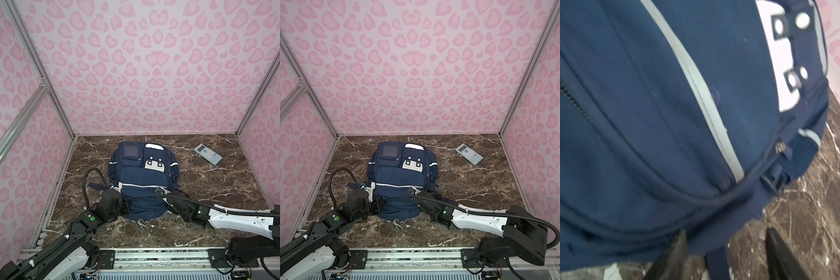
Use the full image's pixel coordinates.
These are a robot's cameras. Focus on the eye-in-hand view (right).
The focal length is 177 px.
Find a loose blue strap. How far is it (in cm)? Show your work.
Location: (716, 262)
Endpoints: (706, 267), (728, 262)
Size in pixels = √((728 − 706)² + (267 − 262)²) = 23 px
Physical size ≈ 2.3 cm
Depth = focal length × physical size / size in pixels = 177 × 2.3 / 23 = 17.7 cm
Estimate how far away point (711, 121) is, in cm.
11.5
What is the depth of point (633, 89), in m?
0.097
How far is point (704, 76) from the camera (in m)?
0.116
